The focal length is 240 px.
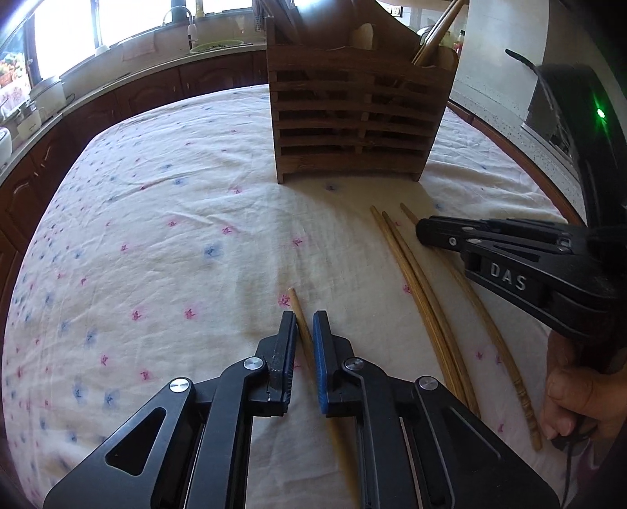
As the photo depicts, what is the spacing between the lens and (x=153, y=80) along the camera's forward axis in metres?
0.742

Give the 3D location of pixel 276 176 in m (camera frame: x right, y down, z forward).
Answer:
(-0.022, -0.070, 0.203)

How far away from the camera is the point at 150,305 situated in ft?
0.417

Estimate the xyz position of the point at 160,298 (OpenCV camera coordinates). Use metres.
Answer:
(-0.087, 0.026, 0.131)

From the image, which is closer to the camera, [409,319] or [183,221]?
[409,319]

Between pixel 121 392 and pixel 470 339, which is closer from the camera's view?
pixel 121 392

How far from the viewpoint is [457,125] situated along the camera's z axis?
0.341 m

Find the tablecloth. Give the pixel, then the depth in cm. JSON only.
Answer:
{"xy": [157, 235], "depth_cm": 16.0}

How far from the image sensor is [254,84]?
3.136 ft

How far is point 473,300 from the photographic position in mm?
135

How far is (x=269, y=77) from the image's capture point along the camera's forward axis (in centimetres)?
12.5

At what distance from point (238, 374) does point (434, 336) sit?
110 millimetres

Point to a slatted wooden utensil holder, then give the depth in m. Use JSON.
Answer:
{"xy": [353, 118], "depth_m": 0.158}

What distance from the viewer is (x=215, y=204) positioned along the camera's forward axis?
0.180 meters

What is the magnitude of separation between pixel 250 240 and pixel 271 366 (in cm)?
9.6

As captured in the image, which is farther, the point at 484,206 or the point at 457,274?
the point at 484,206

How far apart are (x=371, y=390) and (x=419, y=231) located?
12.8 cm

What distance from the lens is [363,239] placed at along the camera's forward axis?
16.3 centimetres

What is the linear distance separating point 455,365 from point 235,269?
14.6 cm
